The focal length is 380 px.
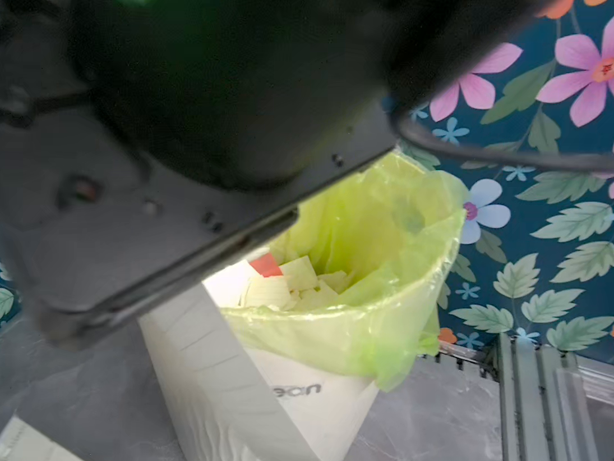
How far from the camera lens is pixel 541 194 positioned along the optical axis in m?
0.531

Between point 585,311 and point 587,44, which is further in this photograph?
point 585,311

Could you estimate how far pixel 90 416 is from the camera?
42.6 cm

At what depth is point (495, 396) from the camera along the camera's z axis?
1.804ft

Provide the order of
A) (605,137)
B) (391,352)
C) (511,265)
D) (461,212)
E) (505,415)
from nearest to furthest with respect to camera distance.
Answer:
(391,352), (461,212), (605,137), (505,415), (511,265)

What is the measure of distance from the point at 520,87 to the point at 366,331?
37.0 centimetres

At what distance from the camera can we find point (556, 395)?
0.559 meters

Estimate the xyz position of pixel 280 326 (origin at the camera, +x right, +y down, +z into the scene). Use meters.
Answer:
(-0.016, 0.051, 0.209)

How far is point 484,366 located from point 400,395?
0.144 meters

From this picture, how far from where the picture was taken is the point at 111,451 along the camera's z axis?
39.7 centimetres

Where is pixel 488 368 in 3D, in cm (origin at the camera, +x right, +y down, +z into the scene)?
(24.9, 18.9, 59.4)

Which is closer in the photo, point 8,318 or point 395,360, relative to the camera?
point 395,360

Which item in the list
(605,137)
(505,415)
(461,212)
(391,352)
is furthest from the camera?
(505,415)

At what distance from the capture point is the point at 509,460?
1.555 ft

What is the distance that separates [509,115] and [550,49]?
6.3 cm

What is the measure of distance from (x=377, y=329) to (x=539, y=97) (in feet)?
1.213

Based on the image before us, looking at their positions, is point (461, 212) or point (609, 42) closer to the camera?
point (461, 212)

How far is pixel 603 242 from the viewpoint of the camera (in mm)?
542

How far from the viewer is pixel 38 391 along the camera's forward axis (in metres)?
0.441

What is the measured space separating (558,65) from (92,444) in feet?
2.123

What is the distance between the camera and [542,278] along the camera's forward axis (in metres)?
0.583

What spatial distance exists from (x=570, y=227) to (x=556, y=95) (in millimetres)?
154

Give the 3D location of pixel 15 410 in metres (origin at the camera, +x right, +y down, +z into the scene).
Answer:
(-0.390, 0.225, 0.413)
